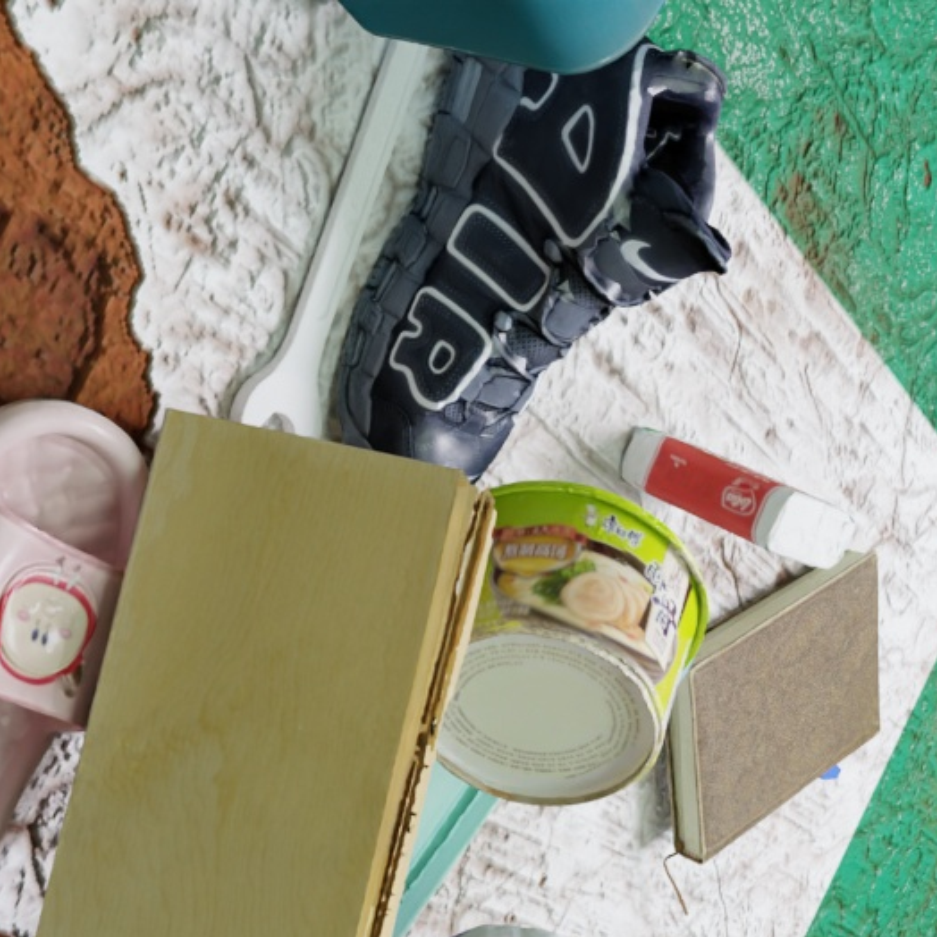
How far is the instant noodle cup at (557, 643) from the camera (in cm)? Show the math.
Opposite edges: (613, 493), (545, 806)
True size across the view ≈ 15.2 cm
Apparent size = √((613 - 545)² + (806 - 493)²) = 320 px
Focal length ≈ 1640 px
Distance from the camera = focal length · true size / apparent size = 1640 · 15.2 / 320 = 77.9 cm
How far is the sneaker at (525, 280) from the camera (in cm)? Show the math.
Opposite edges: (472, 56), (472, 481)
True size across the view ≈ 18.8 cm
Apparent size = 481 - 56 = 425 px
Distance from the camera = focal length · true size / apparent size = 1640 · 18.8 / 425 = 72.5 cm
